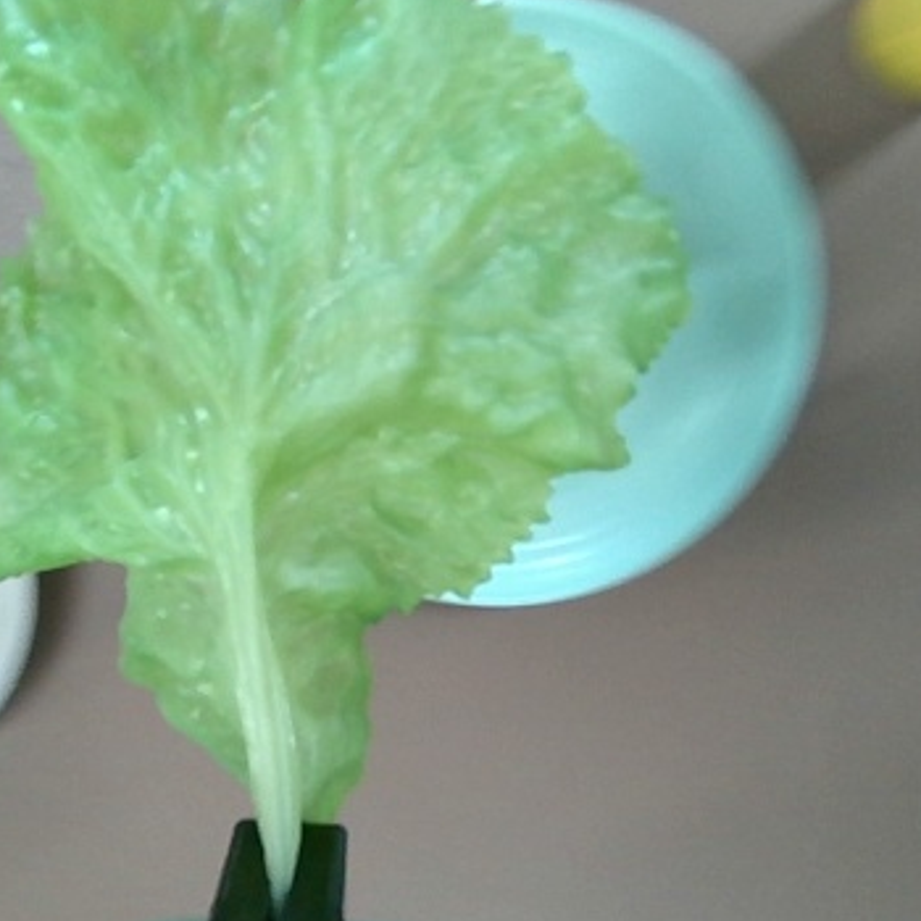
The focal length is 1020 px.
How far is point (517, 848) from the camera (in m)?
0.42
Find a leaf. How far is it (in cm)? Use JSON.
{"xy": [303, 382], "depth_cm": 15.1}
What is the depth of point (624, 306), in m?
0.15
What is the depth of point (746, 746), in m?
0.41
